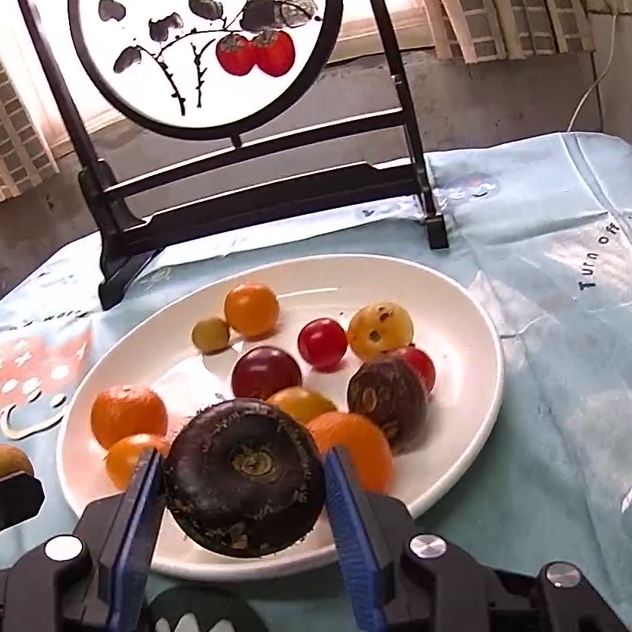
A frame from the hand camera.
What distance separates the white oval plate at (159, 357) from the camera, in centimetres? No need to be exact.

34 centimetres

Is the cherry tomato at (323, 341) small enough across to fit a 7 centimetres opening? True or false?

true

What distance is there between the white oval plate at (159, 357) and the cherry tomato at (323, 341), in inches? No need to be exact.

5 inches

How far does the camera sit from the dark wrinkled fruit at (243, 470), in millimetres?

114 millimetres

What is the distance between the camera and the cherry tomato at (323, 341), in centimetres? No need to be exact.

27 centimetres

